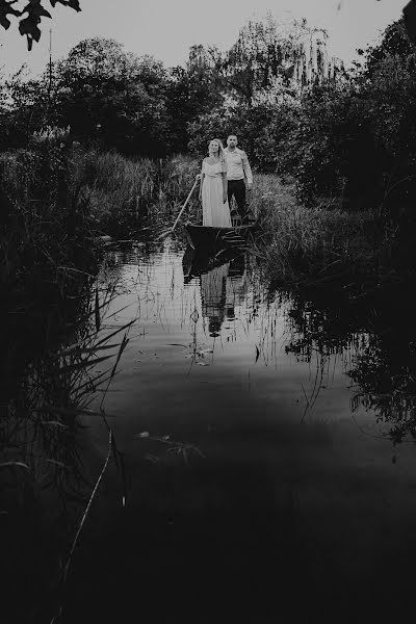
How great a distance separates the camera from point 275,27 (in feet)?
123

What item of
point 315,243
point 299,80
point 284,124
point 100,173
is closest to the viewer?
point 315,243

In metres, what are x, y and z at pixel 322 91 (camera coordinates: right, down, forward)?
(2.55, -4.90, 14.40)

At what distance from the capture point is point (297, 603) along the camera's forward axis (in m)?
2.29

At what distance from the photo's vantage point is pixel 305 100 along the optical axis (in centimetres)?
1468

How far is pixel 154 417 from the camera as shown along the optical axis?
403 cm

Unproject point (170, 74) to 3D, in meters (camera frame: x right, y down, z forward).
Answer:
(-2.03, -12.73, 34.81)

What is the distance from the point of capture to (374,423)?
13.0ft

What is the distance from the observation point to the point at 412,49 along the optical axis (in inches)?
682

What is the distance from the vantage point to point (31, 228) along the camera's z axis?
5.62 m

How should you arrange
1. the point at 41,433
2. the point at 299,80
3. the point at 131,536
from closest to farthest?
1. the point at 131,536
2. the point at 41,433
3. the point at 299,80

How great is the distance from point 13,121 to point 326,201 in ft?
21.6

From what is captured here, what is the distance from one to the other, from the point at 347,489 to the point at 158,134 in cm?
3041

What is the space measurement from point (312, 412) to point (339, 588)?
184cm

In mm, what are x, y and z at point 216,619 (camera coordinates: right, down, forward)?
(30, 1049, 2219)

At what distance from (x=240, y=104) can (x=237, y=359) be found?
28426mm

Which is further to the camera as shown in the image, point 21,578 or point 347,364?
point 347,364

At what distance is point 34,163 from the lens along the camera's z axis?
6359 mm

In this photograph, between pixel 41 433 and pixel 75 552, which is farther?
pixel 41 433

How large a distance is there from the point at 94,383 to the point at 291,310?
10.0ft

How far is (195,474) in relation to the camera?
10.6 feet

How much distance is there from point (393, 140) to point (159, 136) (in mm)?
21729

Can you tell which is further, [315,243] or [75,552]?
[315,243]
